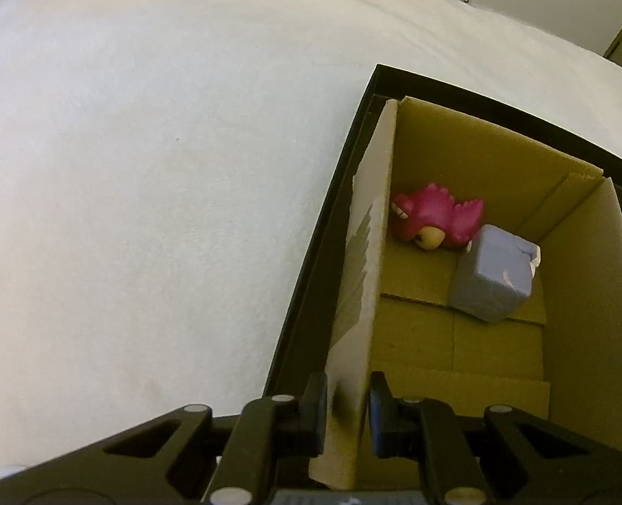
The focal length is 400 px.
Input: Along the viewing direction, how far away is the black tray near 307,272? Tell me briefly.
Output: It's about 24.3 centimetres away.
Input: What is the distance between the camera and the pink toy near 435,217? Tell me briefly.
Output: 23.8 centimetres from the camera.
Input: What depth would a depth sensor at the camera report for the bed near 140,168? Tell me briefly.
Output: The camera is 29.7 centimetres from the bed near 140,168.
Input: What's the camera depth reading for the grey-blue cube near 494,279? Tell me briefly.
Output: Roughly 20.6 centimetres.
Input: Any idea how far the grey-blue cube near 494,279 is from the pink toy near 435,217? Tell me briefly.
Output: Roughly 5.4 centimetres in a straight line.
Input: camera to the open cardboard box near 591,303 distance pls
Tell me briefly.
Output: Looks like 19.1 centimetres.
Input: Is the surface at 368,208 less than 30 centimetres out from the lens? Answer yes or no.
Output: Yes.
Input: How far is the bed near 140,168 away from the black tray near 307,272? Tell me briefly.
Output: Estimated: 16.6 centimetres.
